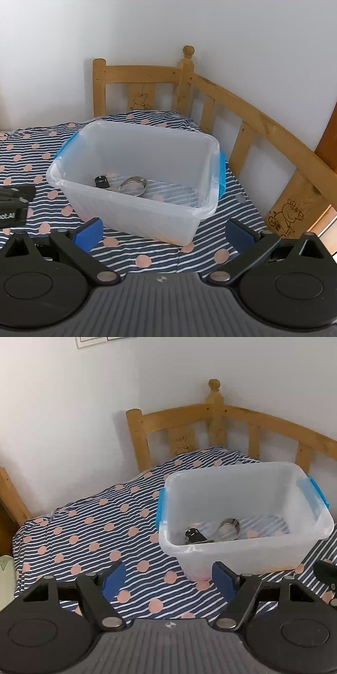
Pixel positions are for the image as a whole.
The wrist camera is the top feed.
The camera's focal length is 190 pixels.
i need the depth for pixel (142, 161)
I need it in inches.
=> 16.4 inches from the camera.
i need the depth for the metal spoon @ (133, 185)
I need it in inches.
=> 17.0 inches from the camera.
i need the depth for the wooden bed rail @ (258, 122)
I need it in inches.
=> 14.1 inches from the camera.
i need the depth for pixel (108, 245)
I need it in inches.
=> 12.2 inches from the camera.
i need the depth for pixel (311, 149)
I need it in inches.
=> 10.4 inches from the camera.
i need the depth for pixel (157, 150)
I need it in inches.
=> 15.3 inches from the camera.
